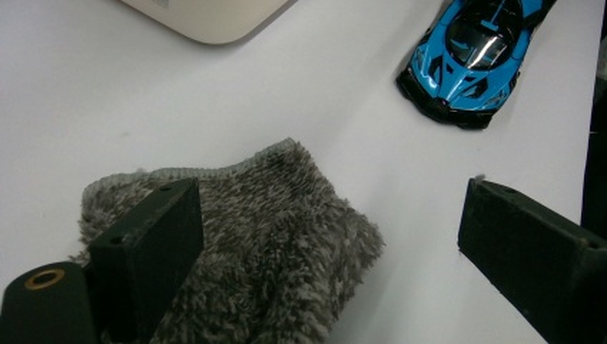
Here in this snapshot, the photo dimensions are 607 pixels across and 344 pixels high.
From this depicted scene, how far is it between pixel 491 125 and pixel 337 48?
12.2 centimetres

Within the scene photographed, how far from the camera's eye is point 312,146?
0.19 meters

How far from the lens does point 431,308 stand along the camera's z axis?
0.15m

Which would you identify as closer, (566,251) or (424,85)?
(566,251)

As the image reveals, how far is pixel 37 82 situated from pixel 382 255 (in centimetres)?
23.2

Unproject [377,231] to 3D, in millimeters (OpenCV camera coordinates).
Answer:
(32, 25, 131)

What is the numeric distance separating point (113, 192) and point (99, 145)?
0.08m

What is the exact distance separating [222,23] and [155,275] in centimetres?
20.7

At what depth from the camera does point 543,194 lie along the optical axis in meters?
0.19

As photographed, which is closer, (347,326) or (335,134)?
(347,326)

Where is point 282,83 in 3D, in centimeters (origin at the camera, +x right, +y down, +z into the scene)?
(-1.3, -5.9, 21.0)

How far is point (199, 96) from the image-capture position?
0.652 ft

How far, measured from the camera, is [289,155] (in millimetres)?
164

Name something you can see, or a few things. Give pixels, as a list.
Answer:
- fuzzy grey cloth (258, 237)

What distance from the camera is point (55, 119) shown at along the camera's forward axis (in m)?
0.18

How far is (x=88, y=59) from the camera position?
8.08 inches

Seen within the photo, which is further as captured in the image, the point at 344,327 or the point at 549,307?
the point at 344,327

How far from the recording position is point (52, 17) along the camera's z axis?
8.65 inches
